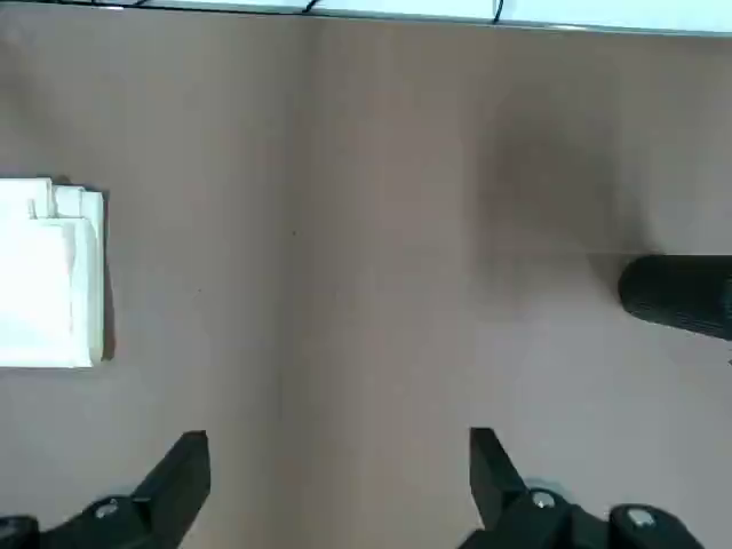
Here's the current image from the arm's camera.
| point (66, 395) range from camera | 63 cm |
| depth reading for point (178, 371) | 63 cm |
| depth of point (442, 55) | 61 cm |
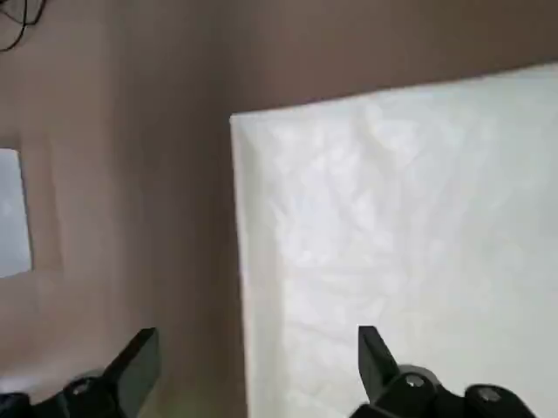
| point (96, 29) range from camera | 54 cm |
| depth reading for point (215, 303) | 48 cm |
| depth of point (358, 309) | 37 cm |
